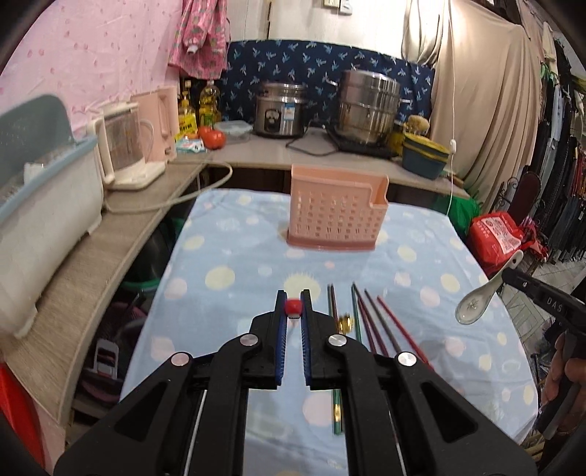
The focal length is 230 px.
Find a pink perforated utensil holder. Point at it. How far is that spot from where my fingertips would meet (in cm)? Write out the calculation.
Where the fingertips would meet: pixel (293, 296), depth ≈ 13.1 cm
Pink perforated utensil holder: pixel (337, 210), depth ≈ 39.1 cm
Forward = object depth − fingertip depth = 39.1 − 13.1 = 26.0 cm
Right of the fingertips ≈ 7.8 cm
Down from the fingertips ≈ -8.2 cm
Total distance = √(forward² + right² + down²) = √(26.0² + 7.8² + (-8.2)²) = 28.4 cm
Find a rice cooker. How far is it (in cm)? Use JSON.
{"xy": [279, 109], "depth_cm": 84.6}
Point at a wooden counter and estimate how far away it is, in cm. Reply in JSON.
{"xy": [109, 234], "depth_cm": 32.6}
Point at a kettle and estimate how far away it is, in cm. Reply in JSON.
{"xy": [128, 146], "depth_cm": 41.9}
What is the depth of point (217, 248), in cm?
42.1
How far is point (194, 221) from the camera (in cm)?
48.1
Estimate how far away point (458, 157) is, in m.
1.029
